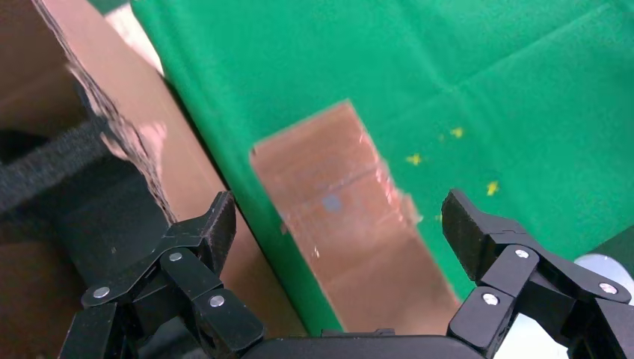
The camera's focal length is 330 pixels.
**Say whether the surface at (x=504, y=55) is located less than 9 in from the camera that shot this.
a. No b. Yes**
a

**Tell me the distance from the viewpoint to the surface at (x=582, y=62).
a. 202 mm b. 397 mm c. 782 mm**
b

